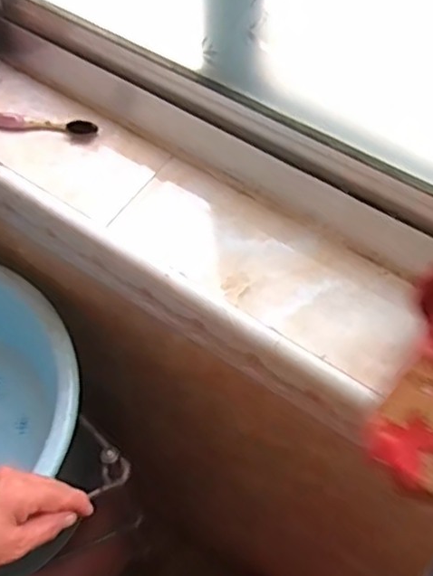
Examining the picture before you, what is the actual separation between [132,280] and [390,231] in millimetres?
234

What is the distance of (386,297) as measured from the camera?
547 millimetres

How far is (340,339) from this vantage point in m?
0.536

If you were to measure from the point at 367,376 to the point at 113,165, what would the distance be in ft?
1.010

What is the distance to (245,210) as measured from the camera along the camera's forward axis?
594 mm

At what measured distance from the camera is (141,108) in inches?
25.67

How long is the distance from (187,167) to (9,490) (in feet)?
1.089

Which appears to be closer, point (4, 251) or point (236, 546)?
point (4, 251)

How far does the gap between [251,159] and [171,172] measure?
80 millimetres

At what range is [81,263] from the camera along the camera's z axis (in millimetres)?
628

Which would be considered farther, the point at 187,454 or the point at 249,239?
the point at 187,454

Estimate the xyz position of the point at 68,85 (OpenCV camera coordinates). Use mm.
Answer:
(-155, -212, 688)

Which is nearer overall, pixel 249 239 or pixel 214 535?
pixel 249 239

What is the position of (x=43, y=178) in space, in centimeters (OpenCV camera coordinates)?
(-16.7, -10.6, 63.1)

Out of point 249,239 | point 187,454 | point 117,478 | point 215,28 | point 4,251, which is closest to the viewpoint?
point 215,28

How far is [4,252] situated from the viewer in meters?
0.838

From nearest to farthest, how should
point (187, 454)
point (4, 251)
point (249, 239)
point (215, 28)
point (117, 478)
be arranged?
point (215, 28), point (249, 239), point (117, 478), point (4, 251), point (187, 454)

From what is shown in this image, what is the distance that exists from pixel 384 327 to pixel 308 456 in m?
0.202

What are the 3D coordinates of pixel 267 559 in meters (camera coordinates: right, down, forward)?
(0.086, 0.455, 1.067)

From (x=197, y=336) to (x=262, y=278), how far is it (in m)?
0.088

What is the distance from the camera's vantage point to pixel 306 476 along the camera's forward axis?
71.3 cm

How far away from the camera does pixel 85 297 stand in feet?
2.375

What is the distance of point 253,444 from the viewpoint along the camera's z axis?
727 mm
